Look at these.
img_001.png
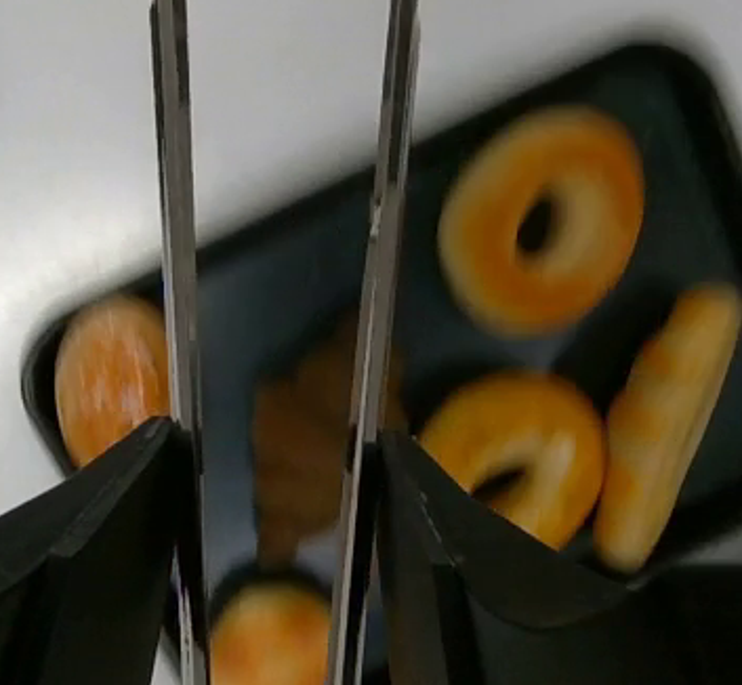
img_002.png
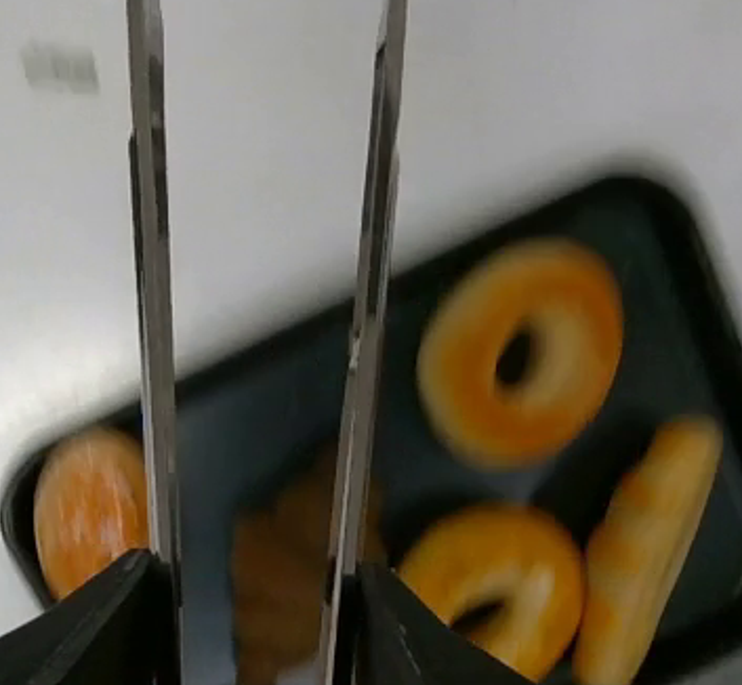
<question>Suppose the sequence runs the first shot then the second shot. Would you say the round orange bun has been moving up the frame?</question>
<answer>No.</answer>
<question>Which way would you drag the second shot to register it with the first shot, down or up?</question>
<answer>Up.</answer>
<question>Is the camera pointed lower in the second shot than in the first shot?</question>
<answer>No.</answer>
